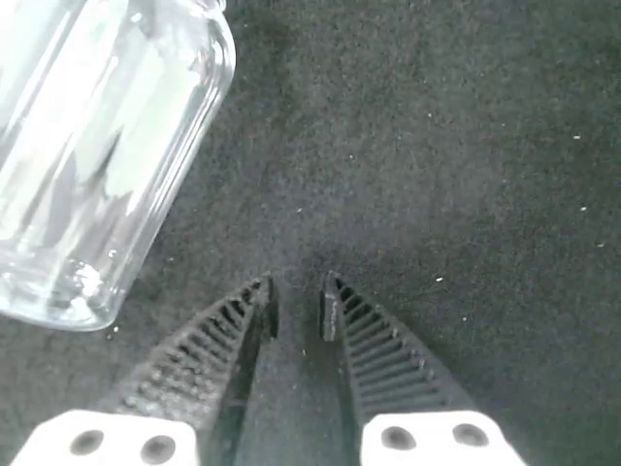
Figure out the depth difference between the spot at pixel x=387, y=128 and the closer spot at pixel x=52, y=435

69 millimetres

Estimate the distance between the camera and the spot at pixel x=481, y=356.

137 millimetres

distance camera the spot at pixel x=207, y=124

140 millimetres

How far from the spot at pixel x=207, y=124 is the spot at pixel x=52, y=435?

96 millimetres

